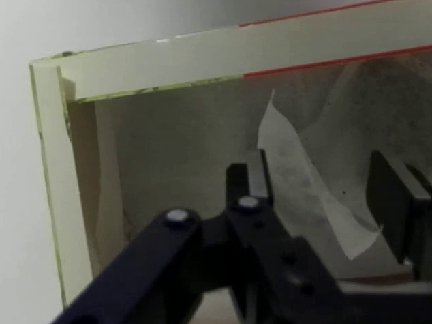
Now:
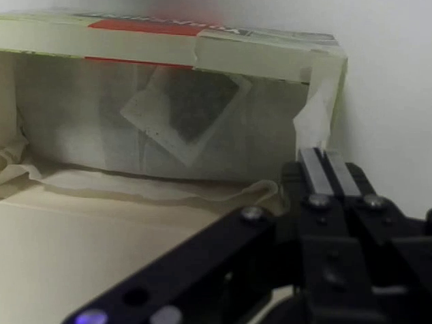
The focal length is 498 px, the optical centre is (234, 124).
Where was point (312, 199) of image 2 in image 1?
on the gripper
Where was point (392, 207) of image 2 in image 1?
on the gripper
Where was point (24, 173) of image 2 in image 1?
hidden
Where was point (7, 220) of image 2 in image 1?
out of view
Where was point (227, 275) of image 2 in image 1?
on the gripper
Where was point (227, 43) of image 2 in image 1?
out of view
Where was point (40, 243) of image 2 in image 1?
out of view
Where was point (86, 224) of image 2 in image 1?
out of view
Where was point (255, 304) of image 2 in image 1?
on the gripper
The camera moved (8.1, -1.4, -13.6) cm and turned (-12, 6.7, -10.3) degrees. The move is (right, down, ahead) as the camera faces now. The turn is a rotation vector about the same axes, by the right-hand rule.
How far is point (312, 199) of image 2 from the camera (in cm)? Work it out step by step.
Same point in image 1: it moves with the camera, so can't triangulate
Estimated depth ≈ 13.0 cm
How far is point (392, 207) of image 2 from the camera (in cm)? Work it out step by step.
Same point in image 1: it moves with the camera, so can't triangulate
Estimated depth ≈ 12.8 cm
